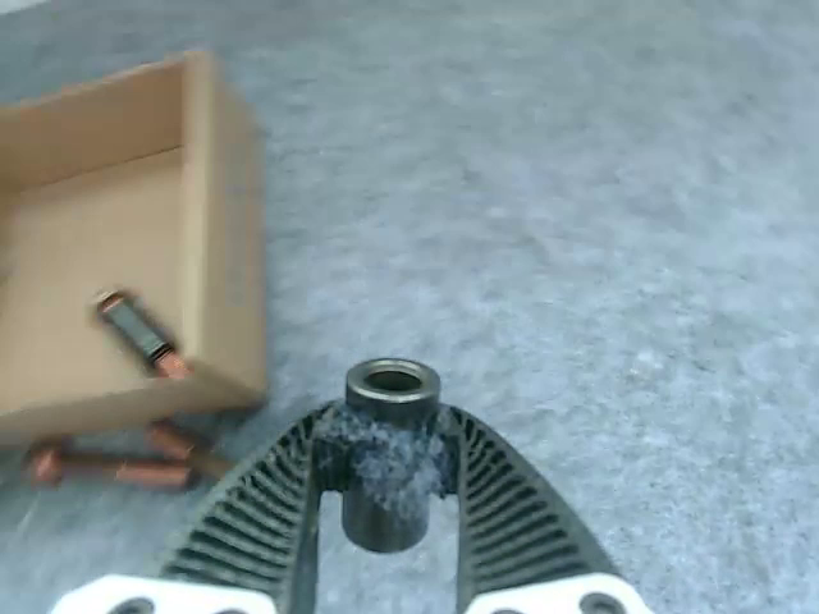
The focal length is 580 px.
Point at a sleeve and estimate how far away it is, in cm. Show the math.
Location: (393, 409)
Endpoints: (374, 359), (402, 551)
Apparent span = √((402 - 374)² + (551 - 359)²) = 194 px
Real span ≈ 3.7 cm
Distance from the camera = focal length · real span / apparent span = 580 · 3.7 / 194 = 11.1 cm
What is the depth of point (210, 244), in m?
0.22
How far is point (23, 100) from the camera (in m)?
0.36
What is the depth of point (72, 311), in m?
0.28
